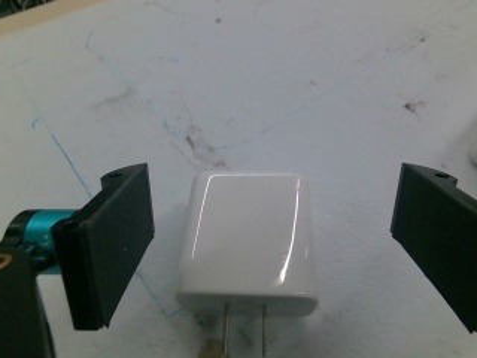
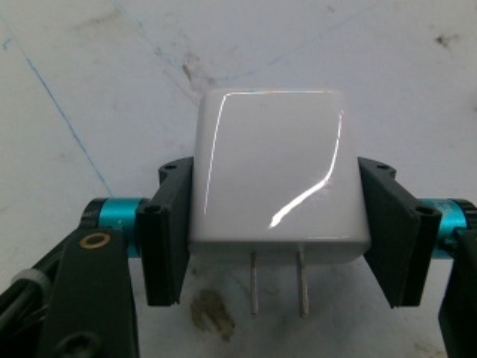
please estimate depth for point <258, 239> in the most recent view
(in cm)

7.4

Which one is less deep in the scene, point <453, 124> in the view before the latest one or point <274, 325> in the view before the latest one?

point <274, 325> in the view before the latest one

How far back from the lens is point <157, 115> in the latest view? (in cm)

14.2

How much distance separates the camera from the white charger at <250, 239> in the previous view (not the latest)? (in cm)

11.8

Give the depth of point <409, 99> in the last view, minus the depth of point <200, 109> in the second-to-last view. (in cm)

-5.0

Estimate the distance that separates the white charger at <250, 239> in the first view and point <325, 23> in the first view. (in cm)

19.9

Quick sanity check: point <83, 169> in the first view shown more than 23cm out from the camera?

no

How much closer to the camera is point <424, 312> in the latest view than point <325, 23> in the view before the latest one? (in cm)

14.1

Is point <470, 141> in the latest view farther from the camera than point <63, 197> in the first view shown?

no

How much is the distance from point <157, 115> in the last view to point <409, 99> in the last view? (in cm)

11.2

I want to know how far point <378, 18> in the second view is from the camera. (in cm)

16.9

